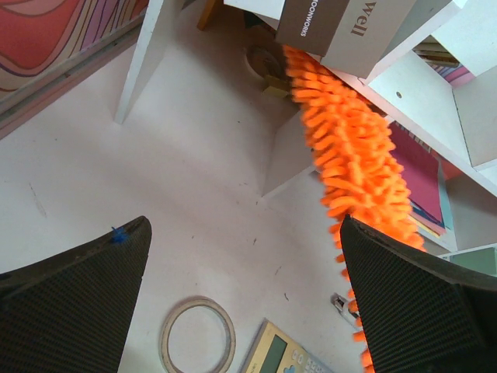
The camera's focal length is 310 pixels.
the calculator horizontal side vs hand: right
measured fingertip distance to the tape roll: 25.8 centimeters
